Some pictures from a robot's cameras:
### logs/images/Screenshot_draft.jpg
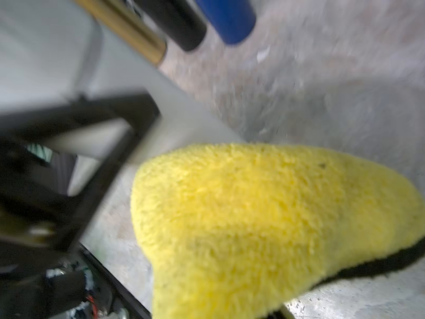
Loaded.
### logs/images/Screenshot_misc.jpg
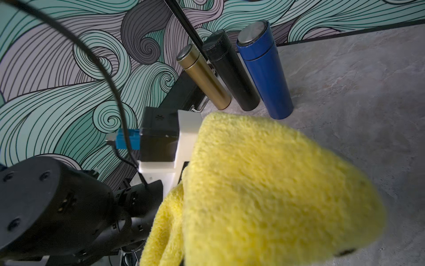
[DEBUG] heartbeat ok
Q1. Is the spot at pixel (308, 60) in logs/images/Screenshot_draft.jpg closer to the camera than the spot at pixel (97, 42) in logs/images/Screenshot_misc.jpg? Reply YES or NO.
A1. YES

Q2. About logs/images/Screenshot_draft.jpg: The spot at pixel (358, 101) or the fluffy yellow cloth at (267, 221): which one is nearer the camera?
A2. The fluffy yellow cloth at (267, 221)

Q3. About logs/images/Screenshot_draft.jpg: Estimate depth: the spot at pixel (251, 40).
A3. 28.5 centimeters

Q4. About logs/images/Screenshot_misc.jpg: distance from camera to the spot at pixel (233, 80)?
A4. 39.6 centimeters

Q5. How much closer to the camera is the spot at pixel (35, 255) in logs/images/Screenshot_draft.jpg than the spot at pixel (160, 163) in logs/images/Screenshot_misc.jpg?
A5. 4.4 centimeters

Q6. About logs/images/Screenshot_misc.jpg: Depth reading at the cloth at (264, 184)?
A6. 5.0 centimeters

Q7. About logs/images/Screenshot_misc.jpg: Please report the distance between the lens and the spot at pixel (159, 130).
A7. 10.0 centimeters

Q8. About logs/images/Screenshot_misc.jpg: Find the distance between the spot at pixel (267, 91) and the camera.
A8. 33.6 centimeters

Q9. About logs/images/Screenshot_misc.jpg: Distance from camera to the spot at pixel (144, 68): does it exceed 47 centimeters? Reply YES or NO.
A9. YES

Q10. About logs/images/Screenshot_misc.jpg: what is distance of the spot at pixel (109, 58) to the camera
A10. 58.2 centimeters

